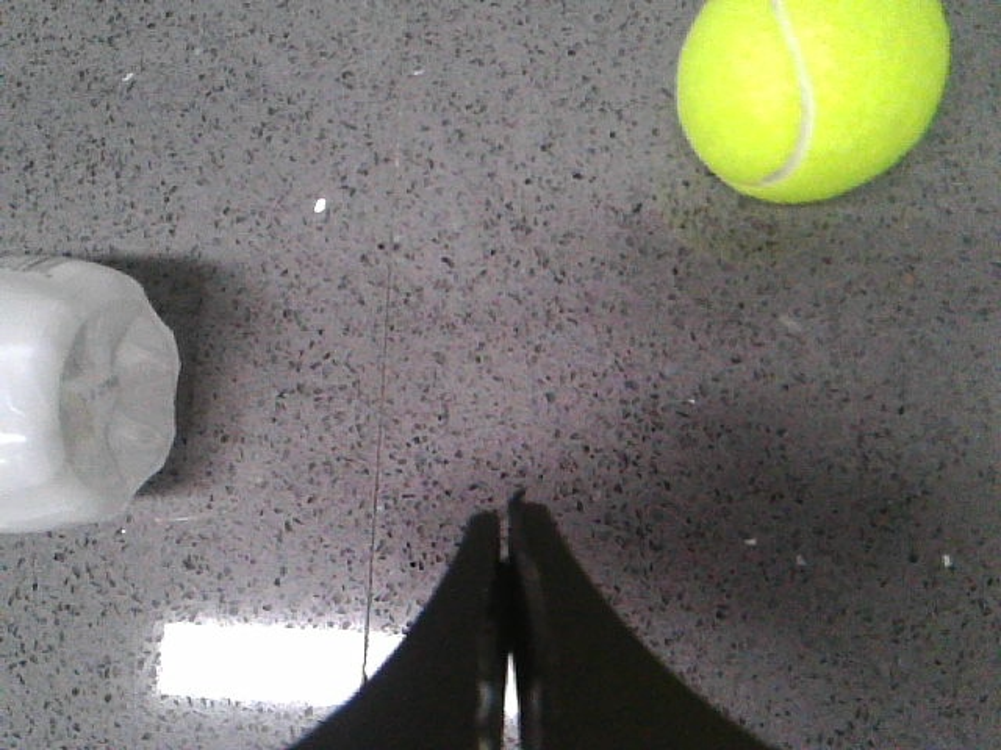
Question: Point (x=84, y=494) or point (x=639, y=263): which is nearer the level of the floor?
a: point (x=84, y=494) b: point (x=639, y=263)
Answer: b

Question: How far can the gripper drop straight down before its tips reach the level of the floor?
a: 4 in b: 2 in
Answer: a

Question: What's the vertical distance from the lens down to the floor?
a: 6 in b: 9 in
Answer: b

